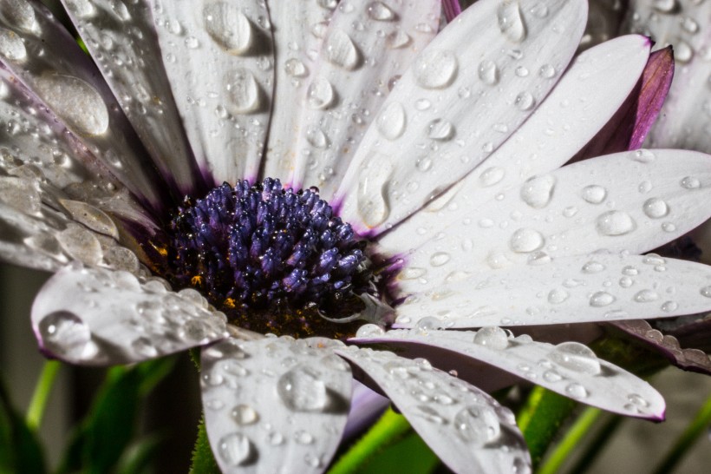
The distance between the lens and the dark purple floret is 97mm.
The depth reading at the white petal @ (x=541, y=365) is 73mm.
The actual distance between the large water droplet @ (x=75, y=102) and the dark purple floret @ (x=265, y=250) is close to 20mm.
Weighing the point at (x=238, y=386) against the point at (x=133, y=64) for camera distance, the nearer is the point at (x=238, y=386).
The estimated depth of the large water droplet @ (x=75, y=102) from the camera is 86mm.
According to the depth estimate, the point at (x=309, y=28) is 98mm from the camera.
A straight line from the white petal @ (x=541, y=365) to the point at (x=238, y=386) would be 18mm long.
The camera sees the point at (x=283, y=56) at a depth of 98mm.
